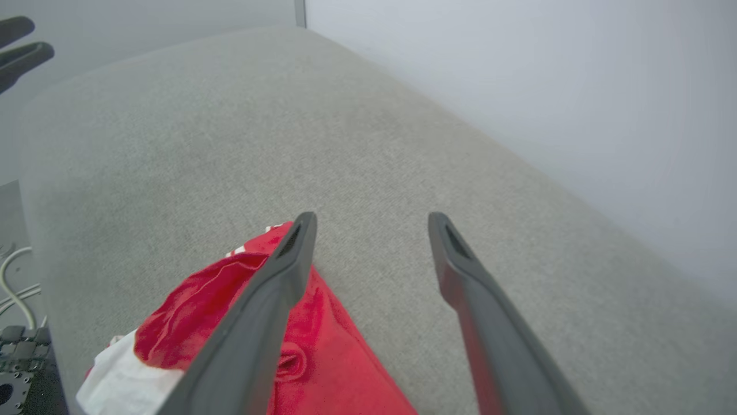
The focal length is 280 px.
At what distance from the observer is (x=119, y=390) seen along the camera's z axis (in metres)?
0.168

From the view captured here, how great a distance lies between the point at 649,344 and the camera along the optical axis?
230mm

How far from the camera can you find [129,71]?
40.7cm

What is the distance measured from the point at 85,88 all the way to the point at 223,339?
20.16 inches

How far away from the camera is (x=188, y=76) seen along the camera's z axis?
0.404 m

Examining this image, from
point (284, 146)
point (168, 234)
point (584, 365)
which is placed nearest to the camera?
point (584, 365)

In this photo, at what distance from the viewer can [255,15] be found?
2.496 ft

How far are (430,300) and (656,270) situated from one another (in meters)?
0.263

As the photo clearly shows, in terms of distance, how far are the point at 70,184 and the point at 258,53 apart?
32.2cm

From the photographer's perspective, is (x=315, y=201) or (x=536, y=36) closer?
(x=315, y=201)

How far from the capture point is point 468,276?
0.257ft

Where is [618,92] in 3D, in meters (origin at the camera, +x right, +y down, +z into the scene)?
(0.350, -0.155, 0.381)

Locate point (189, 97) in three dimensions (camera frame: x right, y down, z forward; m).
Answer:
(-0.233, -0.140, 0.369)

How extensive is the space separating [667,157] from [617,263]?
0.215 metres

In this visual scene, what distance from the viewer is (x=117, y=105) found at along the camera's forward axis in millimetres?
354

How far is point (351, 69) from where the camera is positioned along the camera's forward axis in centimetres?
47.3

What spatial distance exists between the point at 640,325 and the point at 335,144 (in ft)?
1.137

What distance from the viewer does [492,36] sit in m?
0.477

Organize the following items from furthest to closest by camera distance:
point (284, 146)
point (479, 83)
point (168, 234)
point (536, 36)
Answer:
point (479, 83) > point (536, 36) > point (284, 146) > point (168, 234)

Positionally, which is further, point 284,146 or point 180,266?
point 284,146

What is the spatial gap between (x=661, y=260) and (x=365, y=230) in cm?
33.3

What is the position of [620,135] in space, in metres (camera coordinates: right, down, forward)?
(0.370, -0.099, 0.400)

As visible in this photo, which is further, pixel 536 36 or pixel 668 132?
pixel 536 36
